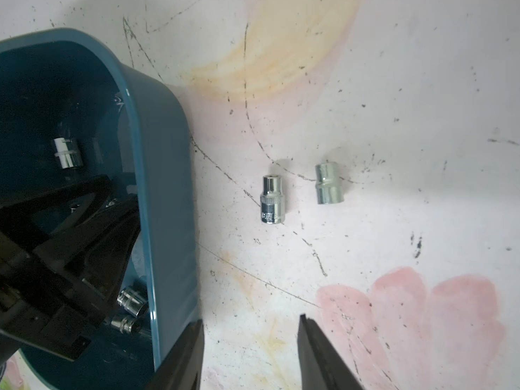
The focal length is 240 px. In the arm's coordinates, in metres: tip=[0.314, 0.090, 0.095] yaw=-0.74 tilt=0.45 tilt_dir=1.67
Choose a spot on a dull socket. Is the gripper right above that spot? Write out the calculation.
Dull socket: pixel (328, 183)
Spot straight below the gripper: (288, 254)
Error right in the picture ≈ 0.026 m
Error up in the picture ≈ 0.051 m
Picture right, in the arm's axes = (cos(yaw), sin(yaw)) = (cos(-0.74), sin(-0.74)) = (0.738, -0.674)
Picture up, in the arm's axes = (-sin(yaw), cos(yaw)) = (0.674, 0.738)
Move = error right × picture right + error up × picture up = 0.026 × (0.738, -0.674) + 0.051 × (0.674, 0.738) = (0.054, 0.020) m
New position = tip + move = (0.314, 0.090) + (0.054, 0.020) = (0.368, 0.110) m
Distance to move = √(0.054² + 0.020²) = 0.058 m
Lined up (within 0.02 m)? 0.058 ≥ 0.02, so no
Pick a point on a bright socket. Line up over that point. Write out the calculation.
Bright socket: pixel (273, 204)
Spot straight below the gripper: (288, 254)
Error right in the picture ≈ -0.007 m
Error up in the picture ≈ 0.037 m
Picture right, in the arm's axes = (cos(yaw), sin(yaw)) = (cos(-0.74), sin(-0.74)) = (0.738, -0.674)
Picture up, in the arm's axes = (-sin(yaw), cos(yaw)) = (0.674, 0.738)
Move = error right × picture right + error up × picture up = -0.007 × (0.738, -0.674) + 0.037 × (0.674, 0.738) = (0.020, 0.032) m
New position = tip + move = (0.314, 0.090) + (0.020, 0.032) = (0.334, 0.122) m
Distance to move = √(0.020² + 0.032²) = 0.038 m
Lined up to begin with (within 0.02 m)? 0.038 ≥ 0.02, so no
